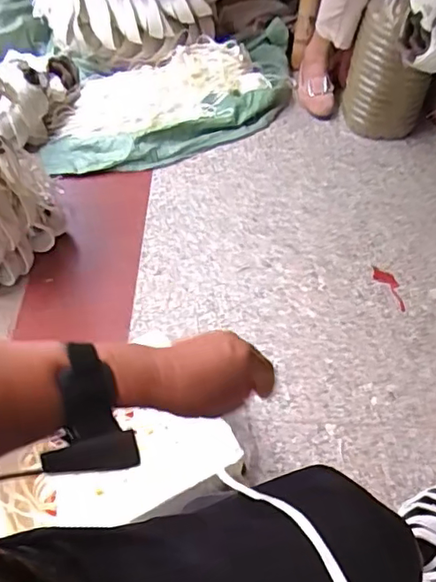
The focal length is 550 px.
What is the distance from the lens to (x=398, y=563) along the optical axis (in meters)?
0.403

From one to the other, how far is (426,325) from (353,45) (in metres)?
0.718

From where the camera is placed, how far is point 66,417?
400 millimetres

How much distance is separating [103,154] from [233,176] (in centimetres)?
31.9

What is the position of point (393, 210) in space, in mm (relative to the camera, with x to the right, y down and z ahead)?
(403, -181, 1300)

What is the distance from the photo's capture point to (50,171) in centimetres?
137.4

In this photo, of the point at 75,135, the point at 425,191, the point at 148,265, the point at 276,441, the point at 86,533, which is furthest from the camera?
the point at 75,135

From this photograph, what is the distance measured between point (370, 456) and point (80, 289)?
73.5cm

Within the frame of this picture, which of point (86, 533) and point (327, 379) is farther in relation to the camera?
point (327, 379)

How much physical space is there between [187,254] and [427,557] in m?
0.758

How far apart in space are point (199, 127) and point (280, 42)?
0.351 m

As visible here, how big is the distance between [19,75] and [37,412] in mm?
1210

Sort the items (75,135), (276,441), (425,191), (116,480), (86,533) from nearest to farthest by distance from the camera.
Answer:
(86,533)
(116,480)
(276,441)
(425,191)
(75,135)

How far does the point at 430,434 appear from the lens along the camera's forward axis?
0.945 meters

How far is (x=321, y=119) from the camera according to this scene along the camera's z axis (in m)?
1.513

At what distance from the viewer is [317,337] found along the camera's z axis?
42.31 inches

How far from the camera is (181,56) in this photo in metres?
1.535

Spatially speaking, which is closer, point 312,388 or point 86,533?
point 86,533

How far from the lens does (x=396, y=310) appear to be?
112.8cm

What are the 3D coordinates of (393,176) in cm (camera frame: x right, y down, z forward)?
(43.0, -27.3, 139.0)

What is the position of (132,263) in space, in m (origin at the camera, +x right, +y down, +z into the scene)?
(-0.199, -0.060, 1.323)

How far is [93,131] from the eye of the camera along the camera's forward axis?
1.456 meters

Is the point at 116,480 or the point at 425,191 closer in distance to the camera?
the point at 116,480
